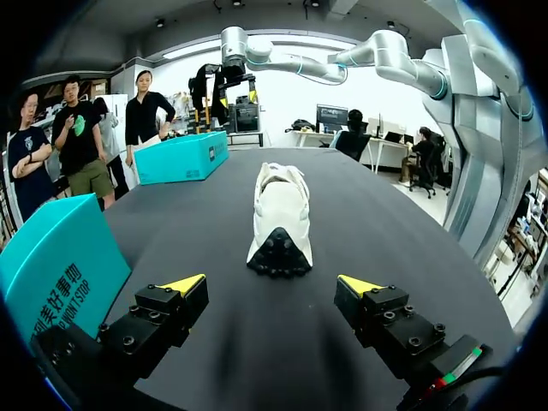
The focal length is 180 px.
Ranking the surface at <200, 86> and the surface at <249, 126> by depth, the farther comes out as the surface at <249, 126>.
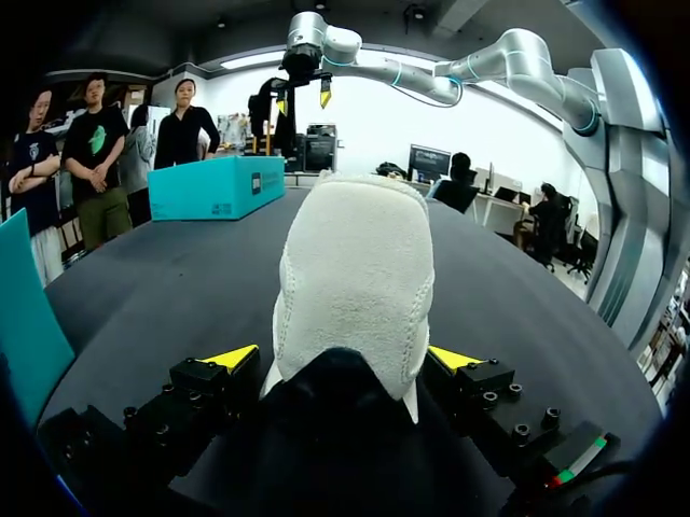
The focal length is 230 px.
Ranking the surface at <449, 234> and the surface at <264, 235> by depth, the farther comes out as the surface at <449, 234>.
